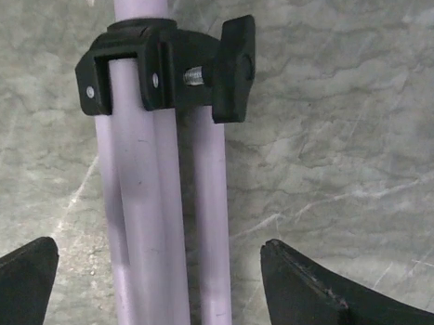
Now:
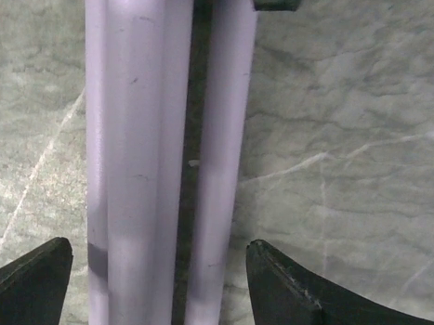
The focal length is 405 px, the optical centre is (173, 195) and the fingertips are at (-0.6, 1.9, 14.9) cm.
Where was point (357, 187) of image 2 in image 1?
[307, 237]
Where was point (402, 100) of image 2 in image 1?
[330, 170]
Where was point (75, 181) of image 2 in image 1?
[81, 252]
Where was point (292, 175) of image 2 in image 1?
[255, 232]
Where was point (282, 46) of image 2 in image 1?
[235, 137]
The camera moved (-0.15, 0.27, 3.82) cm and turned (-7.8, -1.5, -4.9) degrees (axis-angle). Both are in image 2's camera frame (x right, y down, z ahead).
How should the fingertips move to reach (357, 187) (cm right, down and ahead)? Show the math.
Same point in image 1: (307, 237)
Lens distortion: small
Corrected for the turn = (307, 237) rotated by (7.8, 1.5, 4.9) degrees = (316, 194)
Disparity in x = 316 - 357 = -41 px
Pixels from centre = 316 - 173 = 143 px
Depth = (focal length * move right - pixels from centre * move ahead) / disparity = (405 * (-0.15) - 143 * 3.82) / (-41) = (-60.75 - 546.26) / (-41) = -607.01 / (-41) = 14.8 cm
Right of the camera = (x - centre x) * depth / focal length = (357 - 173) * 14.8 / 405 = 6.7 cm
Down from the camera = (y - centre y) * depth / focal length = (187 - 195) * 14.8 / 405 = -0.3 cm
From the fingertips = (right, down, depth) - fingertips = (6.7, -0.3, 14.8) - (-0.6, 1.9, 14.9) = (7.3, -2.2, -0.1) cm
Between the fingers? no
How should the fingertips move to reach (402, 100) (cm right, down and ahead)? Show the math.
Same point in image 1: (330, 170)
Lens distortion: small
Corrected for the turn = (330, 170) rotated by (7.8, 1.5, 4.9) degrees = (349, 128)
Disparity in x = 349 - 402 = -53 px
Pixels from centre = 349 - 173 = 176 px
Depth = (focal length * move right - pixels from centre * move ahead) / disparity = (405 * (-0.15) - 176 * 3.82) / (-53) = (-60.75 - 672.32) / (-53) = -733.07 / (-53) = 13.8 cm
Right of the camera = (x - centre x) * depth / focal length = (402 - 173) * 13.8 / 405 = 7.8 cm
Down from the camera = (y - centre y) * depth / focal length = (100 - 195) * 13.8 / 405 = -3.2 cm
From the fingertips = (right, down, depth) - fingertips = (7.8, -3.2, 13.8) - (-0.6, 1.9, 14.9) = (8.4, -5.1, -1.1) cm
Between the fingers? no
